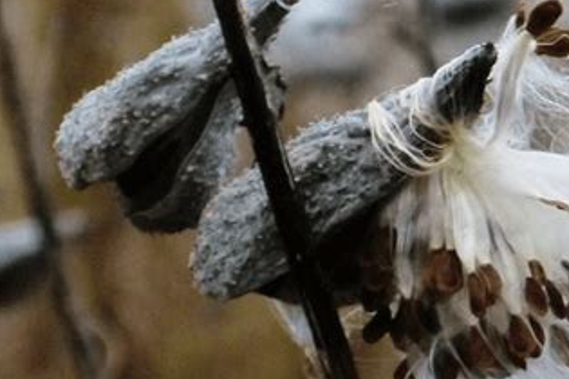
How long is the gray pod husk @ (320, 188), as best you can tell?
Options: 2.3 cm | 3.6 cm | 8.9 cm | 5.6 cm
8.9 cm
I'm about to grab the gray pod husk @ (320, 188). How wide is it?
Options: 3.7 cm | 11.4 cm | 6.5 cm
3.7 cm
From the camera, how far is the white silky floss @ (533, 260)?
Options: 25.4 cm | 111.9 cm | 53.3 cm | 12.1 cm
53.3 cm
